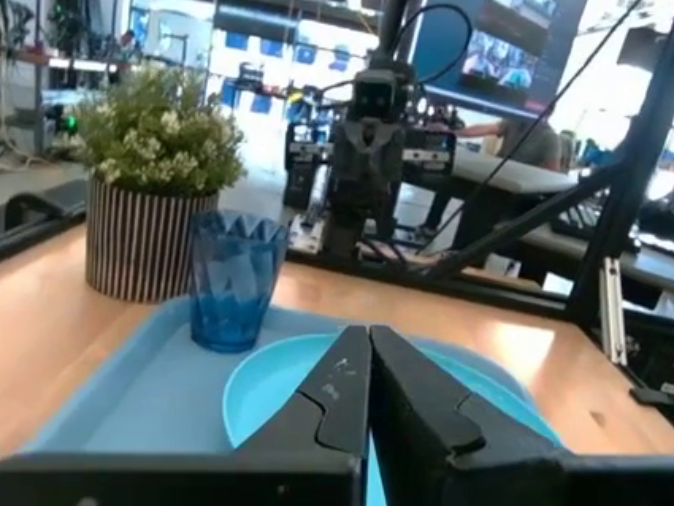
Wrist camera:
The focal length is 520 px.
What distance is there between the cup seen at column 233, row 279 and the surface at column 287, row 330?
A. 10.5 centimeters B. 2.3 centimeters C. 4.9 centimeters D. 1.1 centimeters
A. 10.5 centimeters
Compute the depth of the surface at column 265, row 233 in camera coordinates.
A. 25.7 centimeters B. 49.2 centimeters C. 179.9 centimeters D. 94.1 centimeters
B. 49.2 centimeters
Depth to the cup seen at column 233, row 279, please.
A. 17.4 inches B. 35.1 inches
A. 17.4 inches
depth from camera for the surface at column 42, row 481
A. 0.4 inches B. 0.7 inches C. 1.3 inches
C. 1.3 inches
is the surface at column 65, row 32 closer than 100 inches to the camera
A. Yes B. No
B. No
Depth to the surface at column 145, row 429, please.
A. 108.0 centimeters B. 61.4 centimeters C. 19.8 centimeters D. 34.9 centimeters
D. 34.9 centimeters
